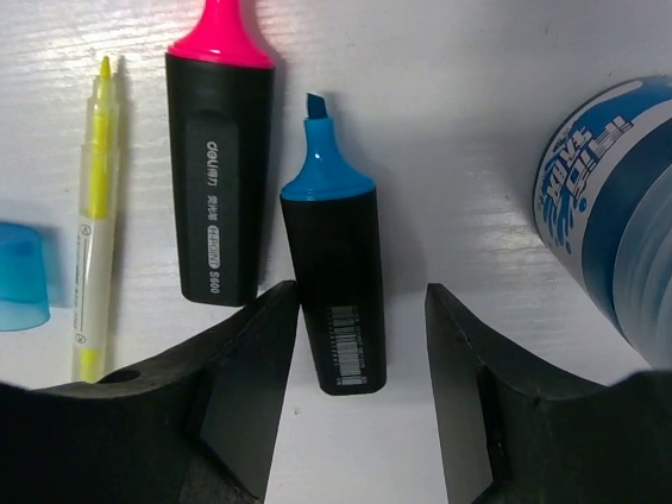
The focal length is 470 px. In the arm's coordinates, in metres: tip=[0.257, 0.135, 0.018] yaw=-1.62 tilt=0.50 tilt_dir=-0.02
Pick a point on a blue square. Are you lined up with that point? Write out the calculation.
Blue square: at (14, 276)
Going straight down, the gripper lands at: (359, 294)
Error right in the picture ≈ -0.106 m
Error up in the picture ≈ 0.009 m
Picture right, in the arm's axes = (cos(yaw), sin(yaw)) = (cos(-1.62), sin(-1.62)) = (-0.049, -0.999)
Picture up, in the arm's axes = (-sin(yaw), cos(yaw)) = (0.999, -0.049)
Move = error right * picture right + error up * picture up = -0.106 * (-0.049, -0.999) + 0.009 * (0.999, -0.049) = (0.014, 0.105) m
New position = tip + move = (0.257, 0.135) + (0.014, 0.105) = (0.271, 0.240) m
Distance to move = sqrt(0.014^2 + 0.105^2) = 0.106 m
Lined up (within 0.02 m)? 0.106 >= 0.02, so no
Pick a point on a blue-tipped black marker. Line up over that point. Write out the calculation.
Blue-tipped black marker: at (336, 273)
Going straight down, the gripper lands at: (359, 294)
Error right in the picture ≈ -0.007 m
Error up in the picture ≈ 0.012 m
Picture right, in the arm's axes = (cos(yaw), sin(yaw)) = (cos(-1.62), sin(-1.62)) = (-0.049, -0.999)
Picture up, in the arm's axes = (-sin(yaw), cos(yaw)) = (0.999, -0.049)
Move = error right * picture right + error up * picture up = -0.007 * (-0.049, -0.999) + 0.012 * (0.999, -0.049) = (0.012, 0.006) m
New position = tip + move = (0.257, 0.135) + (0.012, 0.006) = (0.269, 0.141) m
Distance to move = sqrt(0.012^2 + 0.006^2) = 0.013 m
Lined up to begin with (within 0.02 m)? 0.013 < 0.02, so yes
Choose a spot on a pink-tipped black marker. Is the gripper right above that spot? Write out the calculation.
Pink-tipped black marker: at (220, 177)
Going straight down, the gripper lands at: (359, 294)
Error right in the picture ≈ -0.037 m
Error up in the picture ≈ 0.040 m
Picture right, in the arm's axes = (cos(yaw), sin(yaw)) = (cos(-1.62), sin(-1.62)) = (-0.049, -0.999)
Picture up, in the arm's axes = (-sin(yaw), cos(yaw)) = (0.999, -0.049)
Move = error right * picture right + error up * picture up = -0.037 * (-0.049, -0.999) + 0.040 * (0.999, -0.049) = (0.042, 0.035) m
New position = tip + move = (0.257, 0.135) + (0.042, 0.035) = (0.299, 0.170) m
Distance to move = sqrt(0.042^2 + 0.035^2) = 0.055 m
Lined up (within 0.02 m)? 0.055 >= 0.02, so no
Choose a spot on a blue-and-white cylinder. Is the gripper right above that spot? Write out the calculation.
Blue-and-white cylinder: at (665, 238)
Going straight down, the gripper lands at: (359, 294)
Error right in the picture ≈ 0.058 m
Error up in the picture ≈ 0.042 m
Picture right, in the arm's axes = (cos(yaw), sin(yaw)) = (cos(-1.62), sin(-1.62)) = (-0.049, -0.999)
Picture up, in the arm's axes = (-sin(yaw), cos(yaw)) = (0.999, -0.049)
Move = error right * picture right + error up * picture up = 0.058 * (-0.049, -0.999) + 0.042 * (0.999, -0.049) = (0.039, -0.060) m
New position = tip + move = (0.257, 0.135) + (0.039, -0.060) = (0.296, 0.075) m
Distance to move = sqrt(0.039^2 + (-0.060)^2) = 0.072 m
Lined up (within 0.02 m)? 0.072 >= 0.02, so no
